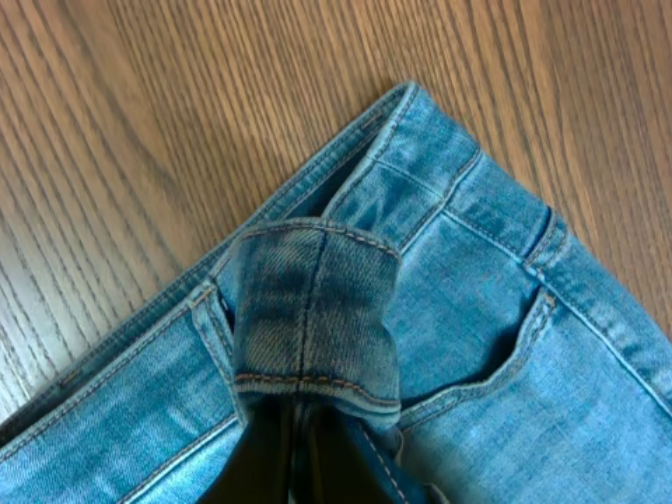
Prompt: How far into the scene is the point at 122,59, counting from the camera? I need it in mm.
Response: 166 millimetres.

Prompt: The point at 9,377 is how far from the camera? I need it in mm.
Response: 170 millimetres.

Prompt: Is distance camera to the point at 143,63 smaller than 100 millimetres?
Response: No.

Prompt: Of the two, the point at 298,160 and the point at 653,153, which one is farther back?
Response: The point at 653,153.

